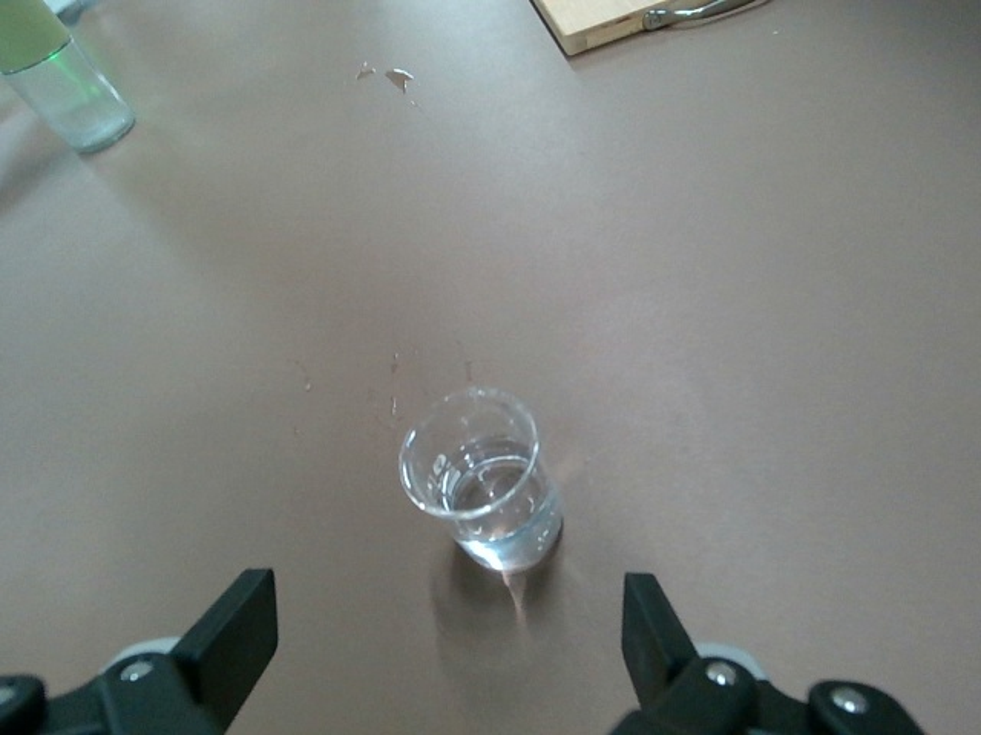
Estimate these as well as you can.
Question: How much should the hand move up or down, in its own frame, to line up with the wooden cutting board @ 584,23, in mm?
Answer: Move 287 millimeters up.

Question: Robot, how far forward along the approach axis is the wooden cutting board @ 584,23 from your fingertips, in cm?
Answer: It's 31.5 centimeters.

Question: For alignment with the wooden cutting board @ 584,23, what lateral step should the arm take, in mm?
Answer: From here, 82 millimeters right.

